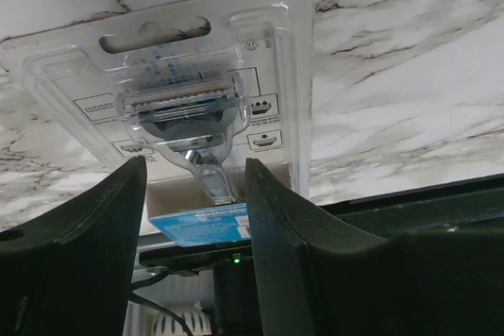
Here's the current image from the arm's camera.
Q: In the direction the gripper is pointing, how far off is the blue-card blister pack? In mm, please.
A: About 15 mm along the axis.
